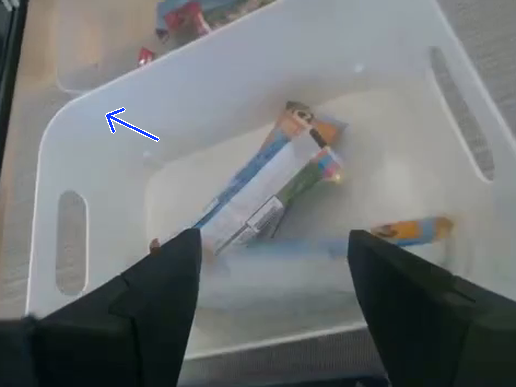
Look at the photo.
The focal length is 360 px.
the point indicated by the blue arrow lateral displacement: 9.2 centimeters to the left
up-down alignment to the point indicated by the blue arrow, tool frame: 2.4 centimeters up
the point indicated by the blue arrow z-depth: 20.8 centimeters
